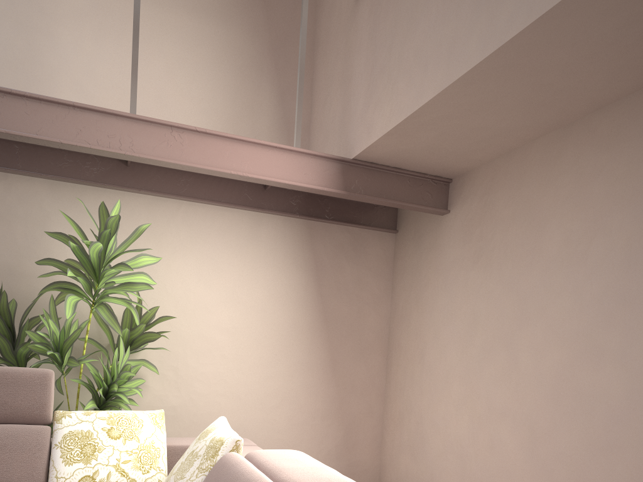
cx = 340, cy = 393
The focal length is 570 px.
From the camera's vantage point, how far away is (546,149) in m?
2.78

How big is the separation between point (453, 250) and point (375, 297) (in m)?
0.86

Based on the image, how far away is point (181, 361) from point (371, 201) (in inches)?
62.2

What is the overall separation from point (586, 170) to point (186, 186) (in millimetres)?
2384

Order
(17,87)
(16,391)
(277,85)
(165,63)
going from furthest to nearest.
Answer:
(277,85), (165,63), (17,87), (16,391)

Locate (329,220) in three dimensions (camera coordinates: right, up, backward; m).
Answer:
(-0.08, 1.21, -3.99)

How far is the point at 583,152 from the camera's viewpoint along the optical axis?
257 centimetres

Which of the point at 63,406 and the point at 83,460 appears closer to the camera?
the point at 83,460

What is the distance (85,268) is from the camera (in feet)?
9.55

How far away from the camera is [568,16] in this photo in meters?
1.85

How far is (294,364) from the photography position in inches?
159

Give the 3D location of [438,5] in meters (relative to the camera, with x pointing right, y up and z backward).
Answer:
(0.42, 1.67, -2.45)

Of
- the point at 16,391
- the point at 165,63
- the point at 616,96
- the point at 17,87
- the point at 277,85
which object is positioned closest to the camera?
the point at 616,96

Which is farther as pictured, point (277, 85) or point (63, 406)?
point (277, 85)

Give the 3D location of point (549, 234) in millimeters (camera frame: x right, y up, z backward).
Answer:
(1006, 766, -2748)

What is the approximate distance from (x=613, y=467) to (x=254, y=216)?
2.72 meters

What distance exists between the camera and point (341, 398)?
419 centimetres

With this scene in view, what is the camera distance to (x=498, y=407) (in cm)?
306

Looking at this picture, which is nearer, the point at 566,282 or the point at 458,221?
the point at 566,282

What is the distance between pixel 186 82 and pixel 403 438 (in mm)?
2771

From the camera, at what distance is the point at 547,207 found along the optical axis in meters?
2.77

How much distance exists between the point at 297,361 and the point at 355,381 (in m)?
0.47

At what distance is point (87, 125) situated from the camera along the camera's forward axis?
2795 mm
